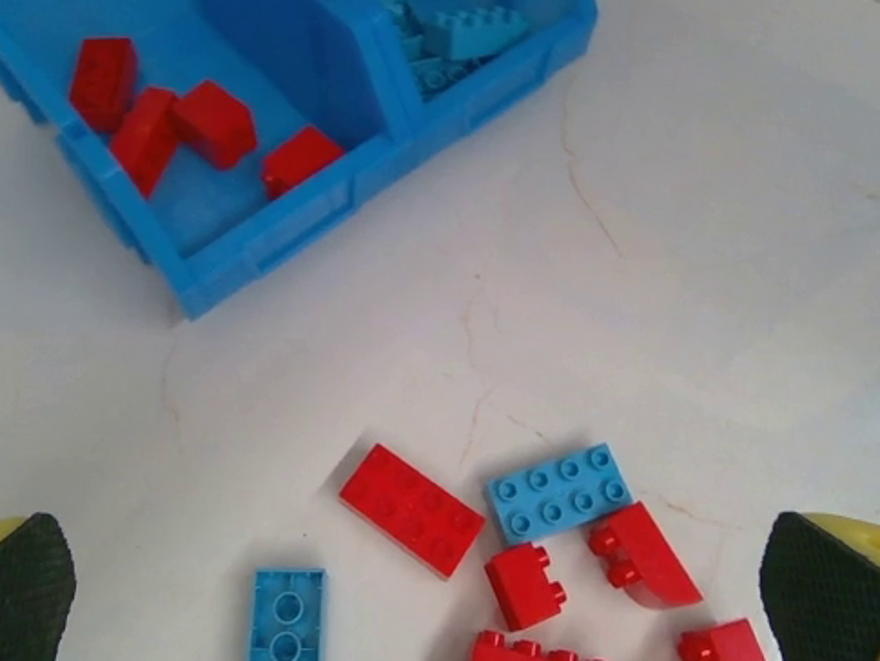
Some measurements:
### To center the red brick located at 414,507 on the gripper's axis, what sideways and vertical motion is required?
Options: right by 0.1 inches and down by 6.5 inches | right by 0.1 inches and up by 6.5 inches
right by 0.1 inches and down by 6.5 inches

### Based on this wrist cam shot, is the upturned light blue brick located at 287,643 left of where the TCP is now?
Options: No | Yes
Yes

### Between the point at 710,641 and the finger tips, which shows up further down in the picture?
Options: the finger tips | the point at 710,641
the point at 710,641

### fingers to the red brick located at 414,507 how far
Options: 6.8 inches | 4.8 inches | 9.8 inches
9.8 inches

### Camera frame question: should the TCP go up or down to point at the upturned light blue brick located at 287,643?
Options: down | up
down

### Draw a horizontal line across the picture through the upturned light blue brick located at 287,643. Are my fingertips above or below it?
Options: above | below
above

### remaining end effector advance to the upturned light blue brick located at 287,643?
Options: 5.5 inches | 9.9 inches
5.5 inches

